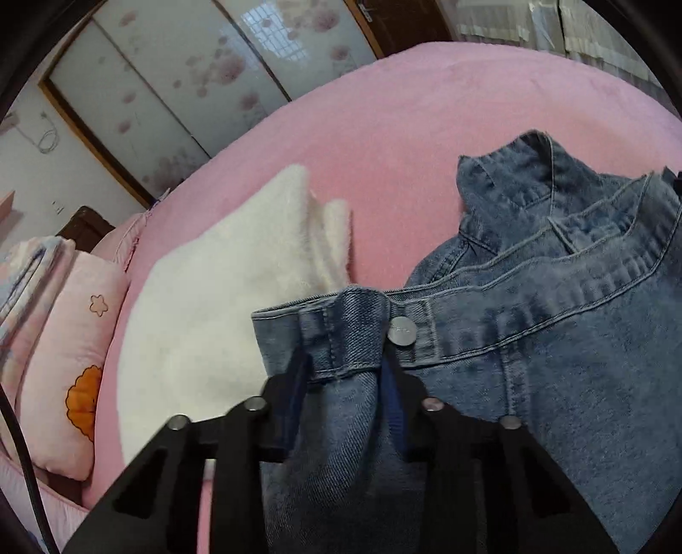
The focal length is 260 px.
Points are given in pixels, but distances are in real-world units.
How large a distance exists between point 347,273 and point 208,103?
169.9cm

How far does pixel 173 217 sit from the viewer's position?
26.31 inches

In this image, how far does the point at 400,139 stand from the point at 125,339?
39.8cm

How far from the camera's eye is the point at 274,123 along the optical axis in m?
0.72

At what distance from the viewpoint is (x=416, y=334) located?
120mm

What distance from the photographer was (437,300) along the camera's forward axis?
5.08 inches

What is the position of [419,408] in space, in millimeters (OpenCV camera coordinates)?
(25, 37, 74)

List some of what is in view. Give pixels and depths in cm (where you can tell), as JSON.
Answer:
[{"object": "denim jeans", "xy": [533, 362], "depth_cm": 9.4}, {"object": "fluffy white garment", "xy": [222, 307]}]

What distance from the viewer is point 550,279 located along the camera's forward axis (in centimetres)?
10.6

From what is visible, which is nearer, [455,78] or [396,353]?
[396,353]

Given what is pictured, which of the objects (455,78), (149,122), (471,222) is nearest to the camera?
(471,222)

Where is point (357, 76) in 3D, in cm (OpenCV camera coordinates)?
(6.1, -74.5, 69.8)

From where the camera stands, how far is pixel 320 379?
0.381 feet

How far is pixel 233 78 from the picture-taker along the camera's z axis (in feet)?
3.58

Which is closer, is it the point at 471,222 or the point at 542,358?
the point at 542,358

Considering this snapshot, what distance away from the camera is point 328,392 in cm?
11.2

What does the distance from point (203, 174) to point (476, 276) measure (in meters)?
0.96

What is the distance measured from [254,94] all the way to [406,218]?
1.63 m
